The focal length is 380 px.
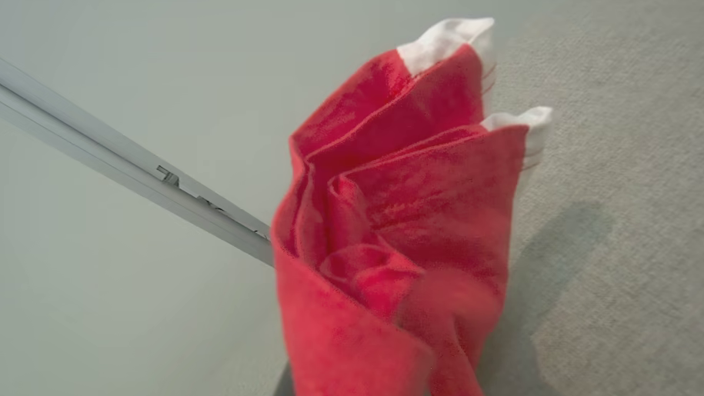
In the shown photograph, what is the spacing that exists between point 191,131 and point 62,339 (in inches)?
17.25

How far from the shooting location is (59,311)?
0.591 metres

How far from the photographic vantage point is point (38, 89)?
484 mm

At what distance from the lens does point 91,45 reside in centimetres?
48.2

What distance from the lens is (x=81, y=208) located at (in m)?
0.548

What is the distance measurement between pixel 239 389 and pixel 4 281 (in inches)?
20.54

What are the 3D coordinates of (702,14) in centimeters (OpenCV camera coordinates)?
(16.1, -8.4, 18.1)

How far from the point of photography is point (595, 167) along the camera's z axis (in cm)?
17.1

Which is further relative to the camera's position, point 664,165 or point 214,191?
point 214,191

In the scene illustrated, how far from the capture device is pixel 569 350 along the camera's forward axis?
0.416ft

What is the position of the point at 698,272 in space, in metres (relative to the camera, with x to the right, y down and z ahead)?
(0.108, 0.023, 0.115)

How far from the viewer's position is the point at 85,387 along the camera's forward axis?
655mm

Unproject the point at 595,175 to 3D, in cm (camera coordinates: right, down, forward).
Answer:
(10.5, -0.9, 16.7)

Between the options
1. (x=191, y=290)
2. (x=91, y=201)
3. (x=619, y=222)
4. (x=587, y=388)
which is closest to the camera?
(x=587, y=388)

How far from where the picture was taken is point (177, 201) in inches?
23.00

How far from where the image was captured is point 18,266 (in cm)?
55.1

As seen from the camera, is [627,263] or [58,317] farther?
[58,317]

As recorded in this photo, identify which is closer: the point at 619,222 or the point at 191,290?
the point at 619,222

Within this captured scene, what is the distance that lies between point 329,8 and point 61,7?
1.058 feet

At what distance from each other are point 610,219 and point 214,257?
0.593m

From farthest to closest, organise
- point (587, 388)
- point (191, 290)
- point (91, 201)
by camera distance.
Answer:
1. point (191, 290)
2. point (91, 201)
3. point (587, 388)

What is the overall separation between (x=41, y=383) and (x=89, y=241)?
0.322 metres

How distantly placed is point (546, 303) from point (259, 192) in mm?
516
